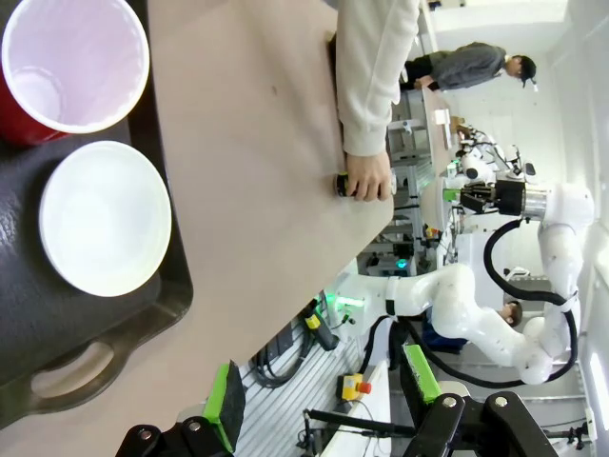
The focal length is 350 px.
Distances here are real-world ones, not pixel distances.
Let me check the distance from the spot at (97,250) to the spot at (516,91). ~509.1 cm.
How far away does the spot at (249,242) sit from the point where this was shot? ~45.2 cm.
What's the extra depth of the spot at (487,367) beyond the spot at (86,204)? ~312.0 cm.
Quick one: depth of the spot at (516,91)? ~381.8 cm.
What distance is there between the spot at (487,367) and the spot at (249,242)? ~394.2 cm.
